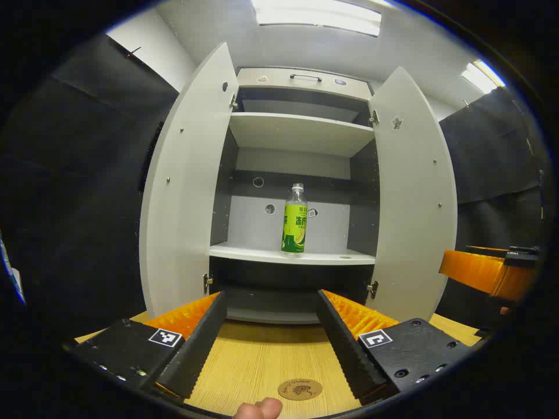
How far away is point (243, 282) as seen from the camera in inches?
26.34

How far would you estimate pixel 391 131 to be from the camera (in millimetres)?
399

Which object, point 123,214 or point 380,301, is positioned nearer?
point 380,301

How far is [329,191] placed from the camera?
2.356 feet

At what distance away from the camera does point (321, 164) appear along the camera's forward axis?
28.41 inches

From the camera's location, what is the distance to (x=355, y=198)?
0.67 m

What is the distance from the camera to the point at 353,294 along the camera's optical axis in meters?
0.55

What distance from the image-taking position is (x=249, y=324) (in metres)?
0.55

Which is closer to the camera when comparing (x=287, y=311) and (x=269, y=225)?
(x=287, y=311)

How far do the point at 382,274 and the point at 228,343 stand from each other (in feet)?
1.63

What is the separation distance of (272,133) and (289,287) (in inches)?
25.24

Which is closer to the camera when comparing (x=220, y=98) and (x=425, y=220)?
(x=425, y=220)

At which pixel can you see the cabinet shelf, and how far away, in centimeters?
[251,253], 46.4 centimeters

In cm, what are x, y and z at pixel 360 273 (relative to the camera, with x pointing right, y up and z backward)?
(26.1, -23.1, -53.3)

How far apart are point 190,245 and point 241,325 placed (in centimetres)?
45.1

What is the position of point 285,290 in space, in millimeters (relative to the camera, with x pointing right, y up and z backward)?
(23, -345, -647)

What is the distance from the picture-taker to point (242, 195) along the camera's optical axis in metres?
0.70

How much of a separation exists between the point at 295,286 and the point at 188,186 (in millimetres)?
587
